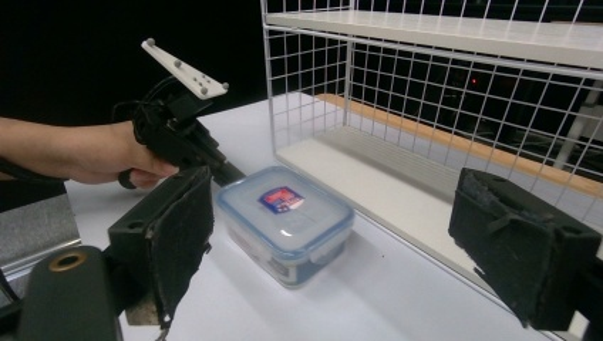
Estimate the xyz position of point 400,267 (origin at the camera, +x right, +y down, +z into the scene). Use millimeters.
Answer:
(95, 92, 292)

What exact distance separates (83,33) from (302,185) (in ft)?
3.280

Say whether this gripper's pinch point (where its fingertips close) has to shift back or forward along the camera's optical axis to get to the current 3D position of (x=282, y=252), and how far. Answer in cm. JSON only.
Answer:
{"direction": "forward", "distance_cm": 13.0}

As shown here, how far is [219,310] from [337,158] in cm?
25.9

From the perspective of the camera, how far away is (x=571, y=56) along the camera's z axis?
0.186 m

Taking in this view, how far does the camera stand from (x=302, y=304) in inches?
10.24

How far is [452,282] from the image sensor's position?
27.7 centimetres

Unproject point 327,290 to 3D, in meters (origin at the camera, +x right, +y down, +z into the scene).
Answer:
(0.024, 0.105, 0.271)

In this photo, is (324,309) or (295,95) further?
(295,95)

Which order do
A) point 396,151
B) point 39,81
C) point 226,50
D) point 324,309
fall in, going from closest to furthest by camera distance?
point 324,309, point 396,151, point 39,81, point 226,50

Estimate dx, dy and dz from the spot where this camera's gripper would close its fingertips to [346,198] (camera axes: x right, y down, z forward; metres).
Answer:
(0.046, 0.024, 0.255)

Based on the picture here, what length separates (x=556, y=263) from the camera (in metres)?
0.063

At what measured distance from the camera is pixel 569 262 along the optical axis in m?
0.062

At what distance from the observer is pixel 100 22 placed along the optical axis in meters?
0.939

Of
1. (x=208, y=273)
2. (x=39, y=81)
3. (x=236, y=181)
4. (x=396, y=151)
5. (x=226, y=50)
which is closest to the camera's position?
(x=208, y=273)

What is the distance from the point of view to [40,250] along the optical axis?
3.682 ft

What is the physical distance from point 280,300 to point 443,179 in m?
0.256

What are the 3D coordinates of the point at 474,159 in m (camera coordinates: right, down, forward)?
(0.254, -0.017, 0.449)

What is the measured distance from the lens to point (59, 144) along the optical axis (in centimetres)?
31.9

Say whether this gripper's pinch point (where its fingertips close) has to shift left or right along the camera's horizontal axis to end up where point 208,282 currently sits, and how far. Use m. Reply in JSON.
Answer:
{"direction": "left", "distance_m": 0.093}

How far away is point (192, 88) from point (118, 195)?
0.199m

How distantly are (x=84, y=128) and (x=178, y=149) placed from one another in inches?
4.42

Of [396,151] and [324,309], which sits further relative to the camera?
[396,151]

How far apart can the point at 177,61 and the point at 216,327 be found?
0.237 meters

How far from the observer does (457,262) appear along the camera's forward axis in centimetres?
27.8

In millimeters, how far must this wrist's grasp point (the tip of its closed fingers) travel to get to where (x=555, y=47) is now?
188

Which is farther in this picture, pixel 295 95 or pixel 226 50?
pixel 226 50
